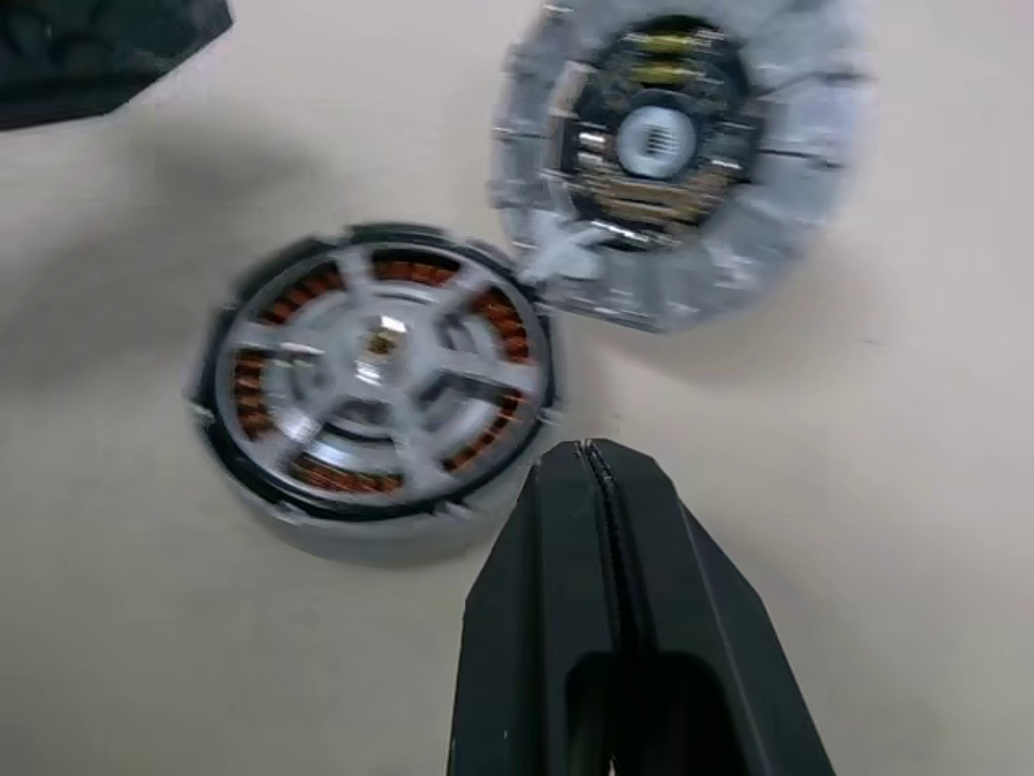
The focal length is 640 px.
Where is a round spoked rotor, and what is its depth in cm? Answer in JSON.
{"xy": [378, 379], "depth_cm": 15.8}
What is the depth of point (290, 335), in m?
0.16
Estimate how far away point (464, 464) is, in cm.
15.1
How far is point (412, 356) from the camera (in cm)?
16.0
